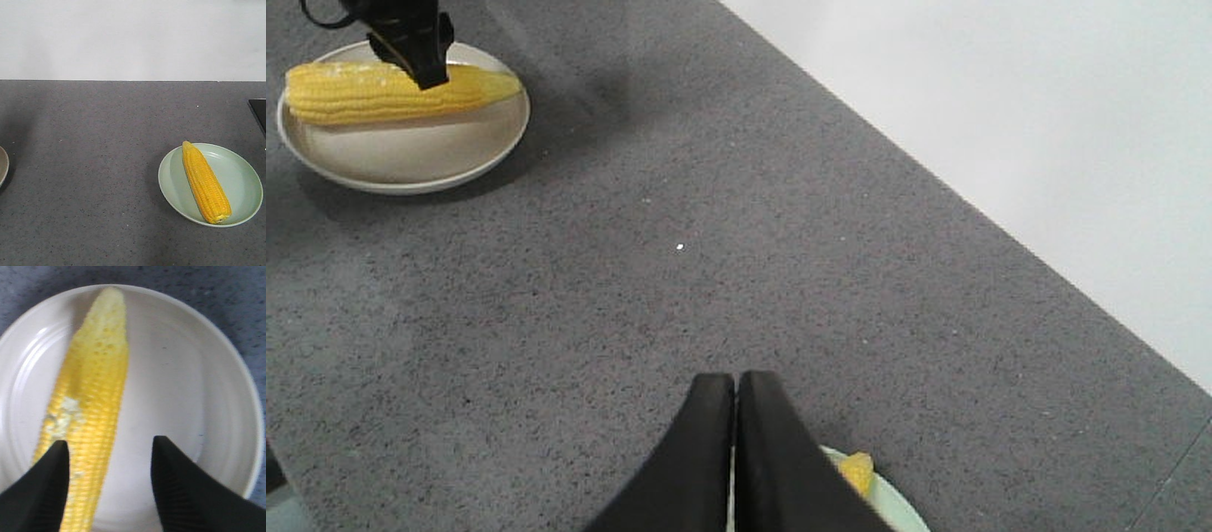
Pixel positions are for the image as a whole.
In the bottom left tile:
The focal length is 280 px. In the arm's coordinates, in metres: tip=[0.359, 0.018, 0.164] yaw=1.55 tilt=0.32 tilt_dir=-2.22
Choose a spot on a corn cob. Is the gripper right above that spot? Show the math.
Corn cob: pixel (90, 404)
Going straight down, the gripper lands at: (135, 408)
Gap right in the image ≈ -0.022 m
Gap up in the image ≈ 0.010 m
Image right, in the arm's axes = (cos(yaw), sin(yaw)) = (cos(1.55), sin(1.55)) = (0.021, 1.000)
Image up, in the arm's axes = (-sin(yaw), cos(yaw)) = (-1.000, 0.021)
Move = gap right * image right + gap up * image up = -0.022 * (0.021, 1.000) + 0.010 * (-1.000, 0.021) = (-0.010, -0.022) m
Goal = tip + move = (0.359, 0.018) + (-0.010, -0.022) = (0.349, -0.004) m
Length of the move = sqrt((-0.010)^2 + (-0.022)^2) = 0.024 m
Lined up (within 0.02 m)? 0.024 >= 0.02, so no
